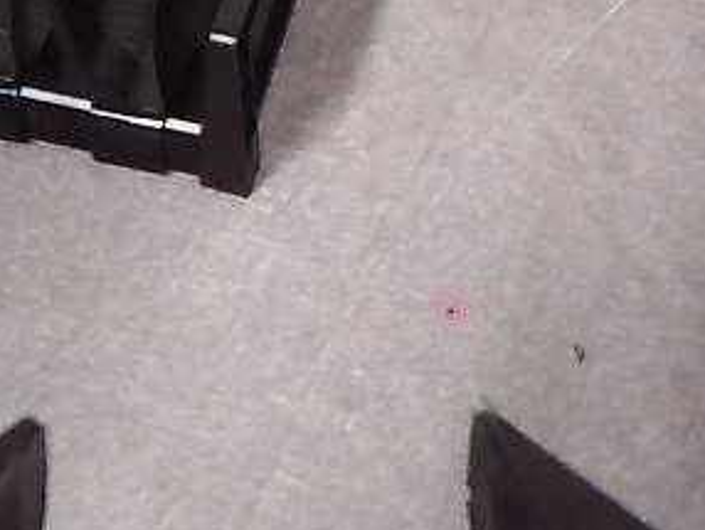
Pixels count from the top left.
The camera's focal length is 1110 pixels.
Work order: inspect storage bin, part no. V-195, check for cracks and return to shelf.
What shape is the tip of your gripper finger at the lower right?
It comes to a point at the top, with a sloping edge running down to the right.
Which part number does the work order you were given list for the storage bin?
V-195
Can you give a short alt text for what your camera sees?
A pale grey surface with part of a black object at the top left and dark gripper tips at the bottom.
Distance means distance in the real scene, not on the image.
How distant is the spot at pixel 94,420 from the spot at pixel 518,109?
Roughly 16.3 centimeters
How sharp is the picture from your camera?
Slightly soft and grainy
Taking depth into account, what's the distance between the spot at pixel 568,38 and the point at 676,40?
Roughly 3.5 centimeters
What is the distance between the camera and the spot at pixel 94,420?
Roughly 30.9 centimeters
Please determine whether the spot at pixel 642,477 is closer to the camera than the spot at pixel 568,38. Answer yes or no.
Yes
